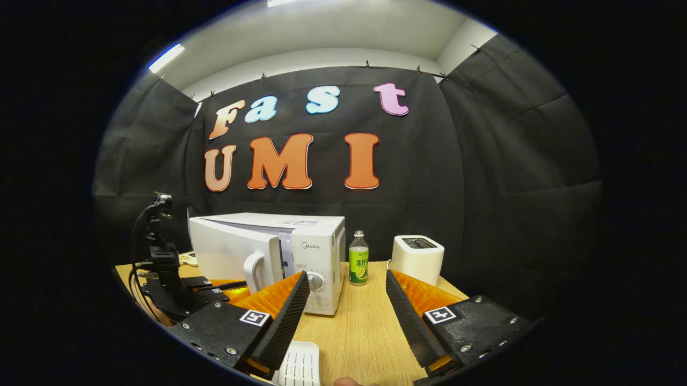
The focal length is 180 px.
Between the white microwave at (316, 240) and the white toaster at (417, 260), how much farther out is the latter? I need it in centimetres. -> 8.7 cm
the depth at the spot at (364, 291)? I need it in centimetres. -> 45.0 cm
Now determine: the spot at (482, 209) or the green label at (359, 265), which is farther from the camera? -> the spot at (482, 209)
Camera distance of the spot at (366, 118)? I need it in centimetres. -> 77.5 cm
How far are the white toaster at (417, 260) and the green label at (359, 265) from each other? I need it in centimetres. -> 18.0 cm
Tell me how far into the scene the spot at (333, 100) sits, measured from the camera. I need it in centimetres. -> 78.5 cm
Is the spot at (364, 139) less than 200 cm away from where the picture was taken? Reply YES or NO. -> YES
